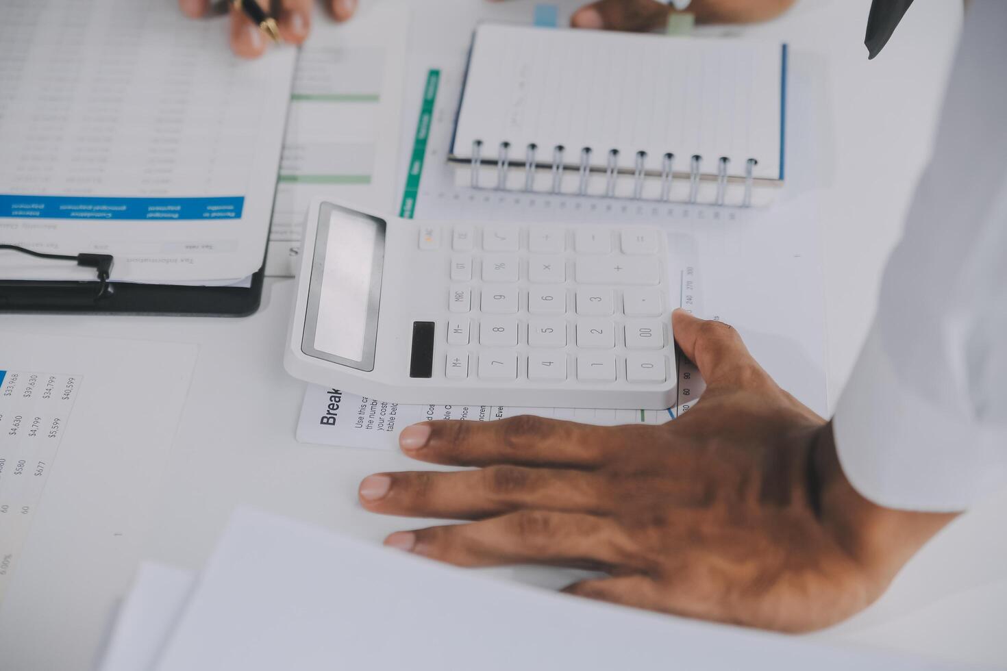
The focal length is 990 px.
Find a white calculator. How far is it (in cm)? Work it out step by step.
Location: (483, 312)
Edges: (299, 297), (670, 327)
Apparent size = √((670 - 299)² + (327 - 297)²) = 372 px
True size ≈ 14.6 cm
Distance = focal length × true size / apparent size = 990 × 14.6 / 372 = 38.9 cm
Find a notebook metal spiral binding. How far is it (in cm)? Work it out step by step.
Location: (612, 172)
Edges: (473, 164), (752, 182)
Apparent size = √((752 - 473)² + (182 - 164)²) = 280 px
True size ≈ 12.1 cm
Distance = focal length × true size / apparent size = 990 × 12.1 / 280 = 42.8 cm
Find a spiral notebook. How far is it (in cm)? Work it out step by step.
Location: (623, 115)
Edges: (460, 109), (782, 124)
Apparent size = √((782 - 460)² + (124 - 109)²) = 322 px
True size ≈ 14.2 cm
Distance = focal length × true size / apparent size = 990 × 14.2 / 322 = 43.7 cm
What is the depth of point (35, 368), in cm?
39.8
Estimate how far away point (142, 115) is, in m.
0.455
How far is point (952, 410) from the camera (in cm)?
28.1
